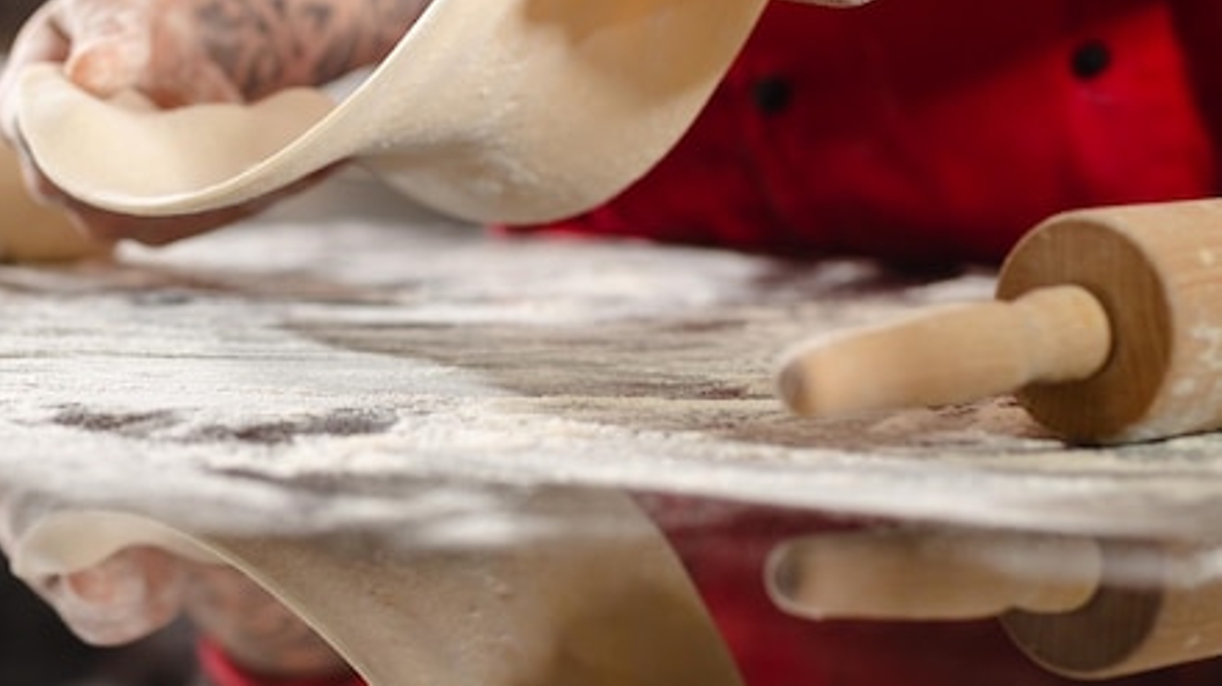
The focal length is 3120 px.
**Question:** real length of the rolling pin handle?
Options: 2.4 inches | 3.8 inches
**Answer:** 3.8 inches

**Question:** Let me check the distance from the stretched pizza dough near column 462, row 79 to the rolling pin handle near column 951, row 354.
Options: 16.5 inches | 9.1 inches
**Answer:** 9.1 inches

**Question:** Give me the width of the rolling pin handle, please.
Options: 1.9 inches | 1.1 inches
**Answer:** 1.1 inches

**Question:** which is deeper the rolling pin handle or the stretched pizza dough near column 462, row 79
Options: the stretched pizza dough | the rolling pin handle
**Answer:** the stretched pizza dough

